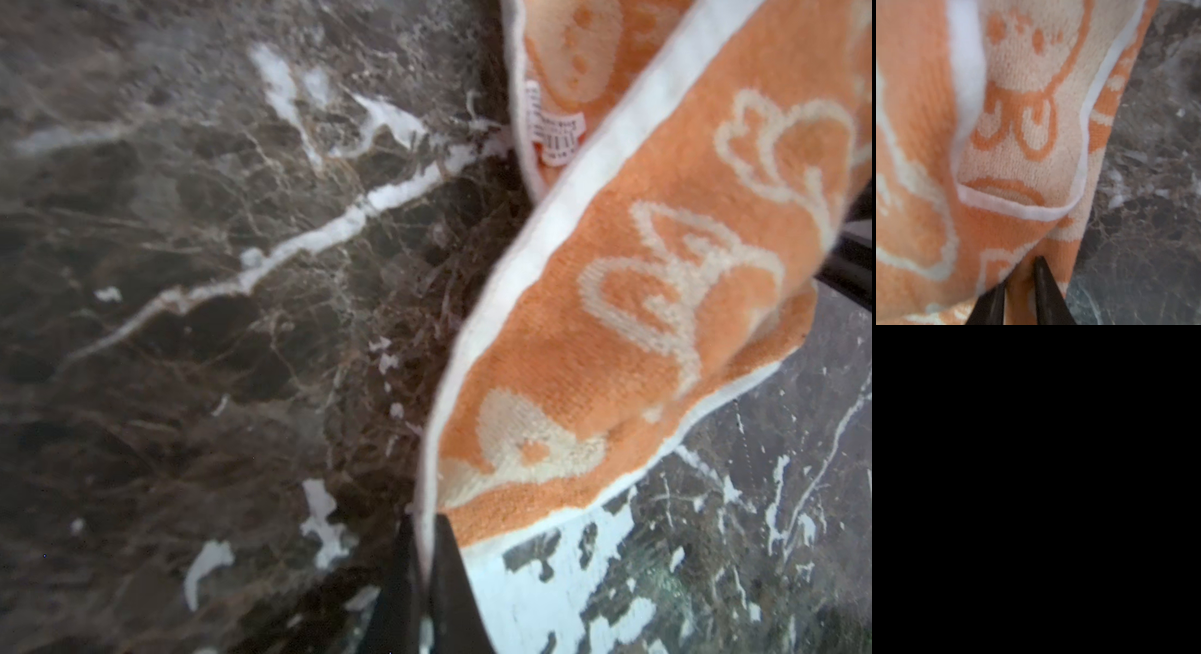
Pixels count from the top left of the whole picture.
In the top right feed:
| the spot at (1132,260) depth estimate | 0.105 m |
| the spot at (1091,262) → the spot at (1147,258) length | 0.030 m |
| closer one (the spot at (1030,178), the spot at (1086,270)) | the spot at (1030,178) |
